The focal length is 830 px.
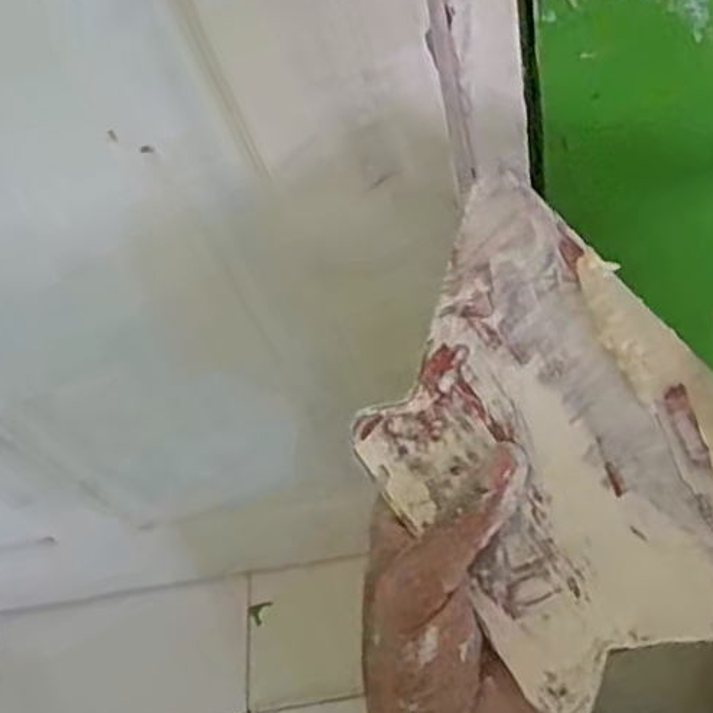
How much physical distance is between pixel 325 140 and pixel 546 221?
156mm

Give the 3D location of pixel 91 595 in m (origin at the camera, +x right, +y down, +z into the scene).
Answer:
(-0.297, 0.276, 1.042)

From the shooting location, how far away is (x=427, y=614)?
0.303 meters

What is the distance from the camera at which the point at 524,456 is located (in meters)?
0.320

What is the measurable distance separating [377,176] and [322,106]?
5.4cm

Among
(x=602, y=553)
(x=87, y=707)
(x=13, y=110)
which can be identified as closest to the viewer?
(x=602, y=553)

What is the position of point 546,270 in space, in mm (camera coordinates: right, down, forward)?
(78, -35, 328)

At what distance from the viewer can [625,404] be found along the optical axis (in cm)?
30.0

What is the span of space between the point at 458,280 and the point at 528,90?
13.9cm

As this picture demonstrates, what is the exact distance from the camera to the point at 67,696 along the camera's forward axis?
0.988 metres

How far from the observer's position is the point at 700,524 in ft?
0.908

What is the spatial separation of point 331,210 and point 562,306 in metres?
0.203

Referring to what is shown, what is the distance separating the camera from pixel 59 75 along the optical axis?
1.547ft

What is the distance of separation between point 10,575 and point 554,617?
879 millimetres

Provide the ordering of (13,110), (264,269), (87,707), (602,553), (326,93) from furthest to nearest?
(87,707), (264,269), (13,110), (326,93), (602,553)

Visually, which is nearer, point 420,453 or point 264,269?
point 420,453

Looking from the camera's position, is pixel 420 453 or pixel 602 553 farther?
pixel 420 453

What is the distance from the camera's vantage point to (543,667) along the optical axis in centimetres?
30.1

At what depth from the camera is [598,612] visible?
11.54 inches

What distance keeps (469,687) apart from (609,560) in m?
0.070

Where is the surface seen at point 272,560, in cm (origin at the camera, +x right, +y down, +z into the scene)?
(-9.1, 23.6, 100.2)

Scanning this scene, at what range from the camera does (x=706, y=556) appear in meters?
0.274
